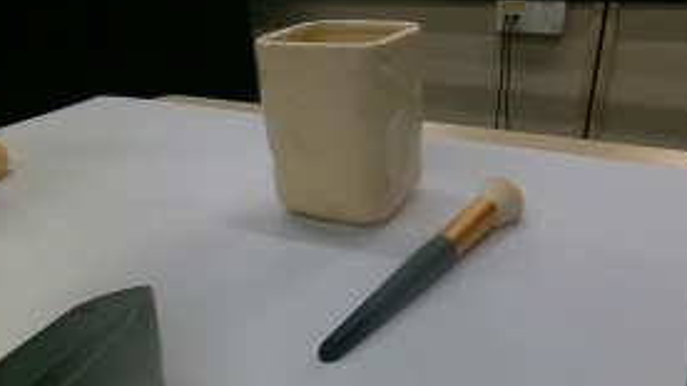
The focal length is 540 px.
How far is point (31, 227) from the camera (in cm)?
36.5
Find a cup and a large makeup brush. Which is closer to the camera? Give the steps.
Cup: pixel (342, 73), depth ≈ 28.5 cm
Large makeup brush: pixel (494, 210), depth ≈ 31.7 cm
Compare the depths: 28.5 < 31.7
Answer: cup
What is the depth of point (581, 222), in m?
0.327
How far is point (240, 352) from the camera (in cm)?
24.5
